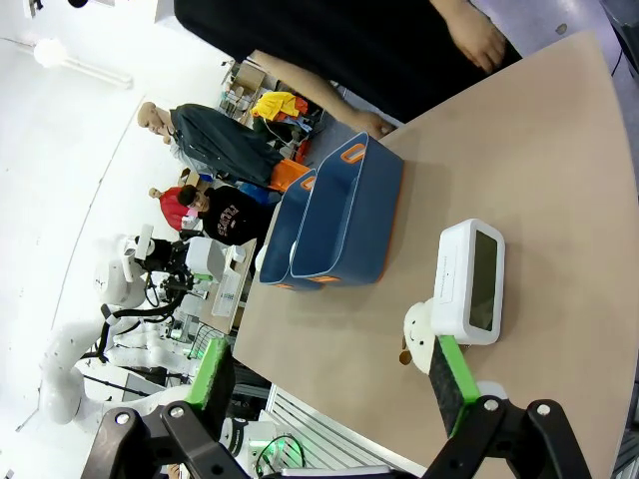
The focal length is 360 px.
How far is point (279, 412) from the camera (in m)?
1.08
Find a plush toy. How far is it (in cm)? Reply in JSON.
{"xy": [417, 333], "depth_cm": 42.9}
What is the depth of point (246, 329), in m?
1.19
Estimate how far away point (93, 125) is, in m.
4.37
